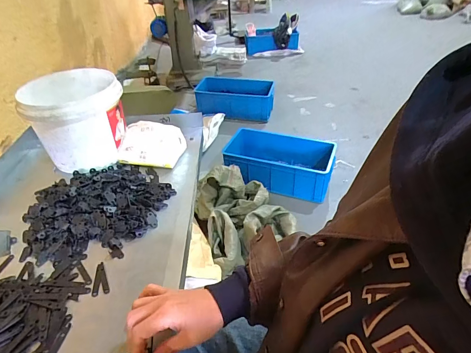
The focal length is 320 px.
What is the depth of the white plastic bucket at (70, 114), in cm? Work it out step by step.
Edges: (17, 111), (123, 111)
True size ≈ 22.1 cm
Apparent size = 123 - 17 = 106 px
Distance = focal length · true size / apparent size = 320 · 22.1 / 106 = 66.7 cm
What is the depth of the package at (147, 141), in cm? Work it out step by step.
Edges: (118, 148), (186, 147)
True size ≈ 14.0 cm
Apparent size = √((186 - 118)² + (148 - 147)²) = 68 px
Distance = focal length · true size / apparent size = 320 · 14.0 / 68 = 65.9 cm
